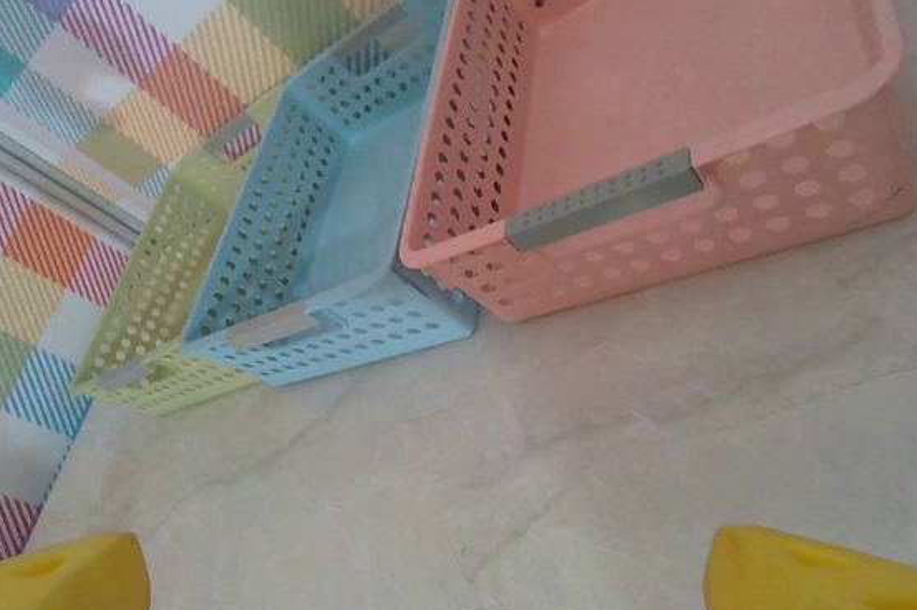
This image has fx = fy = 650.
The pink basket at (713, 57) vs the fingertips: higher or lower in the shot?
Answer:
higher
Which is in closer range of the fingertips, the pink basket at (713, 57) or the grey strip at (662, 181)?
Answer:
grey strip
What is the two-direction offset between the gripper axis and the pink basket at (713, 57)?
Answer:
16.3 cm to the right; 4.4 cm up
